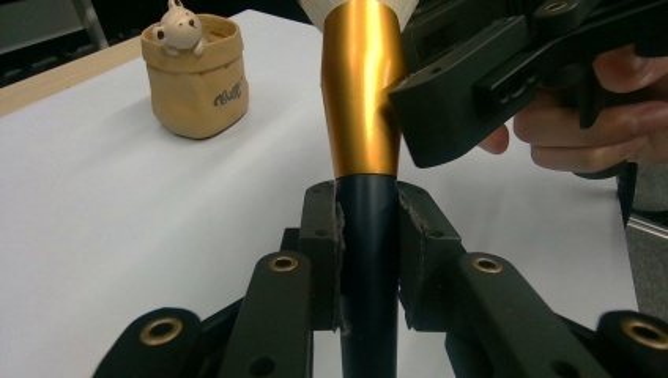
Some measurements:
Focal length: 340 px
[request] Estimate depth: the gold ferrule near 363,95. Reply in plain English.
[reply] The distance from the camera to the gold ferrule near 363,95 is 3.5 in.
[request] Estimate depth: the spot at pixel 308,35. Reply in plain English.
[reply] The distance from the camera to the spot at pixel 308,35 is 18.1 in.
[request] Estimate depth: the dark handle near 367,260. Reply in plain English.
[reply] The distance from the camera to the dark handle near 367,260 is 3.2 in.
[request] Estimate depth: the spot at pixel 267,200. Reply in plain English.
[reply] The distance from the camera to the spot at pixel 267,200 is 9.9 in.
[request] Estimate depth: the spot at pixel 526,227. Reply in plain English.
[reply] The distance from the camera to the spot at pixel 526,227 is 9.9 in.
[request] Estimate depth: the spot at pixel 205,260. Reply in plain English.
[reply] The distance from the camera to the spot at pixel 205,260 is 8.4 in.
